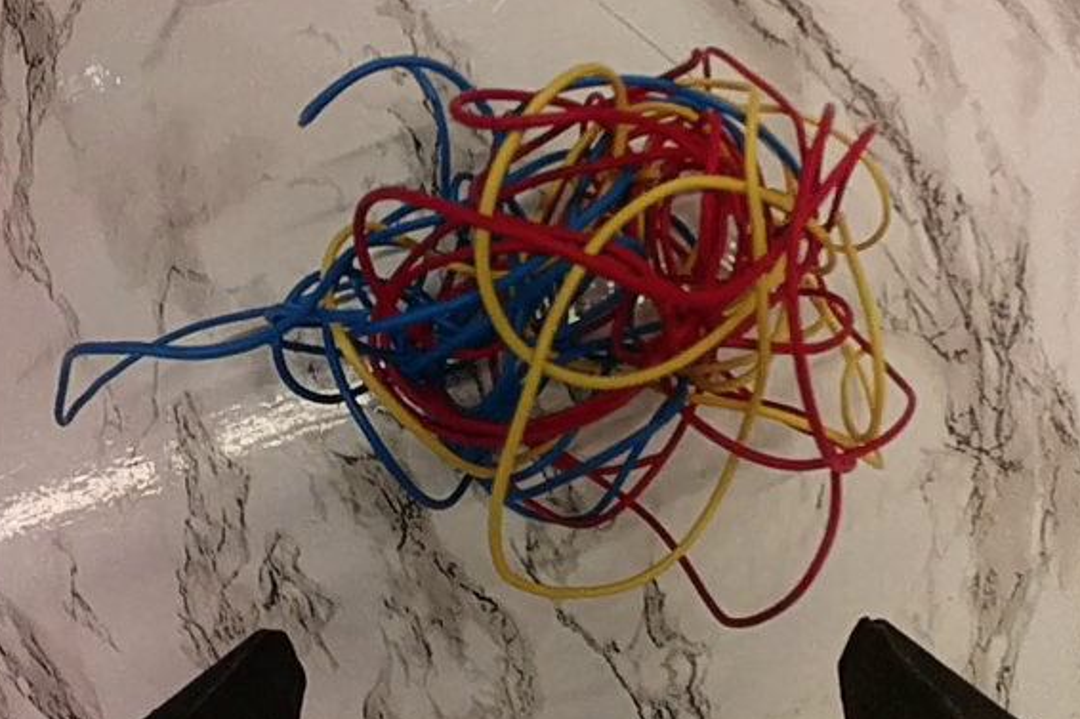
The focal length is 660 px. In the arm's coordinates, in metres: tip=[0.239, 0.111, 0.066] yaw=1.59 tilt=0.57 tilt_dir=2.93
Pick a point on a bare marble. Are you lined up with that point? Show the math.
Bare marble: at (1006, 31)
Going straight down, the gripper lands at: (537, 583)
Offset right in the image ≈ 0.171 m
Offset up in the image ≈ 0.173 m
Image right, in the arm's axes = (cos(yaw), sin(yaw)) = (cos(1.59), sin(1.59)) = (-0.019, 1.000)
Image up, in the arm's axes = (-sin(yaw), cos(yaw)) = (-1.000, -0.019)
Move = offset right × image right + offset up × image up = 0.171 × (-0.019, 1.000) + 0.173 × (-1.000, -0.019) = (-0.176, 0.168) m
Goal = tip + move = (0.239, 0.111) + (-0.176, 0.168) = (0.063, 0.279) m
Length of the move = √((-0.176)² + 0.168²) = 0.243 m
Lined up (within 0.02 m)? 0.243 ≥ 0.02, so no
